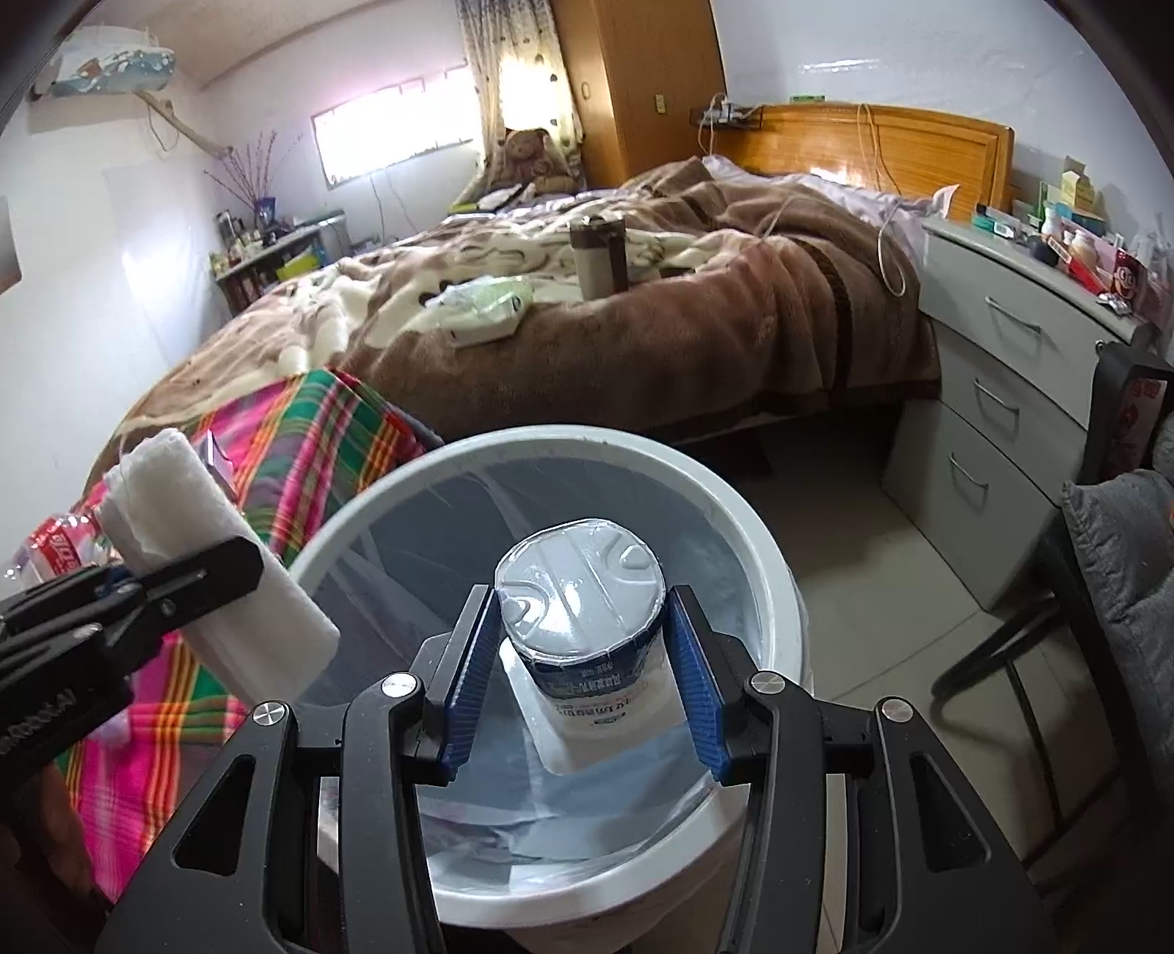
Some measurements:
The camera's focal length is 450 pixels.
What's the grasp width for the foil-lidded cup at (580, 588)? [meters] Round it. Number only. 0.04
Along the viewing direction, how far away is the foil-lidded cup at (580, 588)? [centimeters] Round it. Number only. 11
